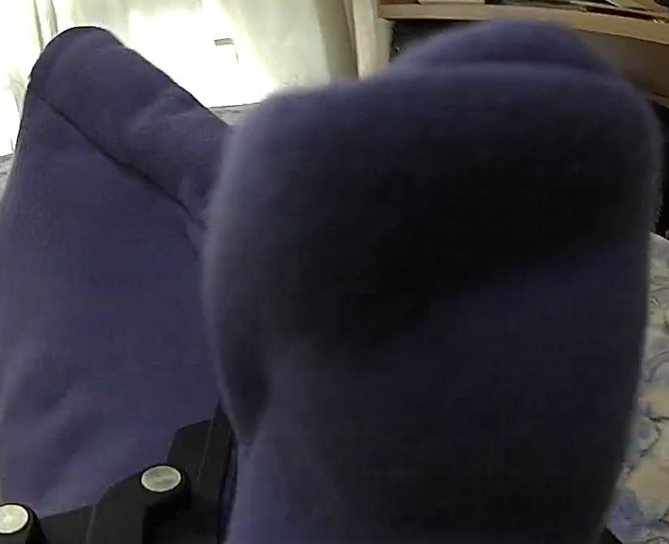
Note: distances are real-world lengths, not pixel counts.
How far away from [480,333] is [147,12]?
4.373ft

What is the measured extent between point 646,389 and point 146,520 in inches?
15.18

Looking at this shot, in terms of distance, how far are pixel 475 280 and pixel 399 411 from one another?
17 millimetres

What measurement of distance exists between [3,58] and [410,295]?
4.311ft

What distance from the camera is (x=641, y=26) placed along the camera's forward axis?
2.229 feet

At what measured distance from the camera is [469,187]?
2.01 inches

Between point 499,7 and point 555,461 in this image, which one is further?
point 499,7

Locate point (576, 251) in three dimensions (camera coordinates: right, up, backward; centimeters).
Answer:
(2.8, 0.2, -5.3)

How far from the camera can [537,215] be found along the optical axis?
0.05 m

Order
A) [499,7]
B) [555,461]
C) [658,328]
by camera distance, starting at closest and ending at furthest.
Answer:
[555,461], [658,328], [499,7]

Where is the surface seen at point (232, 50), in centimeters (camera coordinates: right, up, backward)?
(-27.5, 62.0, -128.7)

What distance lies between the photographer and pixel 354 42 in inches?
51.53

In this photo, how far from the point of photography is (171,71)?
47.73 inches

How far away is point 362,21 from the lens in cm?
129.3

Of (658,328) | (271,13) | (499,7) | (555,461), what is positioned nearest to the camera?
(555,461)

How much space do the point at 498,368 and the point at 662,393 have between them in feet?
1.22

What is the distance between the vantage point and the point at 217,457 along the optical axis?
0.278ft

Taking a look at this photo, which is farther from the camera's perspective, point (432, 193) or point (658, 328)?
point (658, 328)

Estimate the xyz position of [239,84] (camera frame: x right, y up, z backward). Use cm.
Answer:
(-26.3, 53.2, -133.7)

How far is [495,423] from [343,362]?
0.062 ft

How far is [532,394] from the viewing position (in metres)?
0.05

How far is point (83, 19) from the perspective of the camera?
1.01 meters
